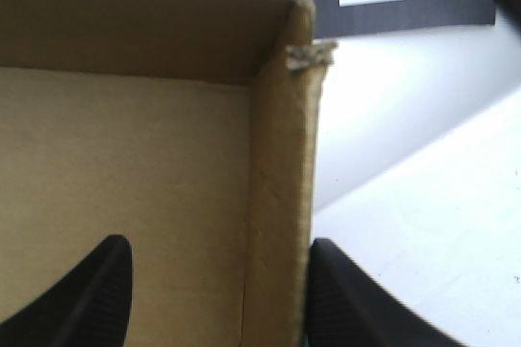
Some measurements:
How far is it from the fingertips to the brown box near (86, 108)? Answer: The separation between the fingertips and the brown box near (86, 108) measures 11.1 cm.
